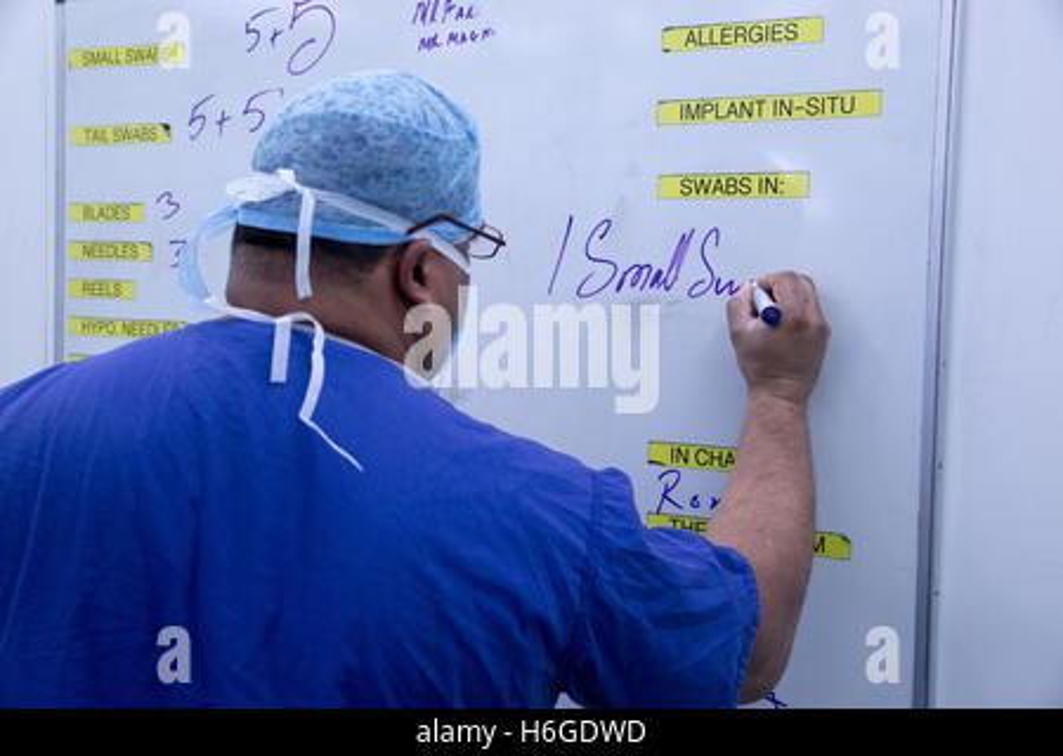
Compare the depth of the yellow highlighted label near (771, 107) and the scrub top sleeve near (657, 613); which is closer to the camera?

The scrub top sleeve

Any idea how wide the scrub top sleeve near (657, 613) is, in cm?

21.7 cm

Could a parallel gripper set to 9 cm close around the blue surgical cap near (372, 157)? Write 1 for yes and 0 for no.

0

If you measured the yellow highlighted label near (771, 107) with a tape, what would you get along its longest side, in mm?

250 mm

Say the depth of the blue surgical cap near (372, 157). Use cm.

107.8 cm

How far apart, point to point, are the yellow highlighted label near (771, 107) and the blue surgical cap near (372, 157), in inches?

19.5 in

